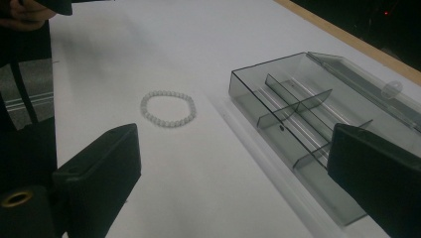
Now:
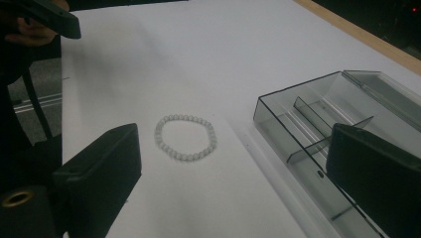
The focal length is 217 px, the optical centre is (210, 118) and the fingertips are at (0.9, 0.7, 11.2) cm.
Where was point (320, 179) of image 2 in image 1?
[280, 132]
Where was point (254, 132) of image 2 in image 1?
[230, 105]
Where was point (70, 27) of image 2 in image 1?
[63, 2]
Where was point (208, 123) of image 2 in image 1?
[188, 97]
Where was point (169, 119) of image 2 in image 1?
[153, 94]
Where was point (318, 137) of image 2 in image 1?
[283, 105]
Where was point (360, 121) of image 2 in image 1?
[320, 93]
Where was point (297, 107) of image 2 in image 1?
[268, 84]
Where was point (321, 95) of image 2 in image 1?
[290, 75]
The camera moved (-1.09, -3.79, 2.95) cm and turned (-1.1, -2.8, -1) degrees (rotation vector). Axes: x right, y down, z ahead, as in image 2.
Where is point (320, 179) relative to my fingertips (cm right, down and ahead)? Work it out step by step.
In image 1: (280, 132)
Lens distortion: small
Without the rotation = (280, 132) rotated by (1.1, 2.8, 1) degrees = (292, 129)
Parallax in y = 129 - 179 = -50 px
Pixels from centre = 129 - 118 = 11 px
Depth = (focal length × move down - pixels from centre × move ahead) / parallax = (217 × (-3.79) - 11 × 2.95) / (-50) = (-822.43 - 32.45) / (-50) = -854.88 / (-50) = 17.1 cm
Right of the camera ≈ 8.8 cm
Down from the camera ≈ 4.9 cm
Offset = (right, down, depth) - fingertips = (8.8, 4.9, 17.1) - (0.9, 0.7, 11.2) = (7.9, 4.2, 5.9) cm
Between the fingers? no
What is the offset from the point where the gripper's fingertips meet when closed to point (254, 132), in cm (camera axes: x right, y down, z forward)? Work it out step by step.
In image 1: (230, 105)
Lens distortion: small
Without the rotation = (230, 105) rotated by (1.1, 2.8, 1) degrees = (241, 101)
Parallax in y = 101 - 132 = -31 px
Pixels from centre = 101 - 118 = -17 px
Depth = (focal length × move down - pixels from centre × move ahead) / parallax = (217 × (-3.79) - (-17) × 2.95) / (-31) = (-822.43 - (-50.15)) / (-31) = -772.28 / (-31) = 24.9 cm
Right of the camera = (x - centre x) × depth / focal length = (254 - 210) × 24.9 / 217 = 5.0 cm
Down from the camera = (y - centre y) × depth / focal length = (132 - 118) × 24.9 / 217 = 1.6 cm
Offset = (right, down, depth) - fingertips = (5.0, 1.6, 24.9) - (0.9, 0.7, 11.2) = (4.1, 0.9, 13.7) cm
Between the fingers? no
